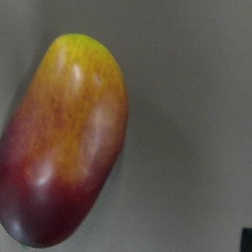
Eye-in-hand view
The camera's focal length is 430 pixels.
Measure the mango seen at (x=59, y=140) for me, longest side.
[A] 0.255 metres
[B] 0.371 metres
[C] 0.120 metres
[D] 0.175 metres
C
The mango seen at (x=59, y=140) less wide than 0.1 metres?
[A] Yes
[B] No
A
Which is nearer in depth, the mango seen at (x=59, y=140) or the worktop seen at (x=209, y=109)?
[A] the worktop
[B] the mango
B
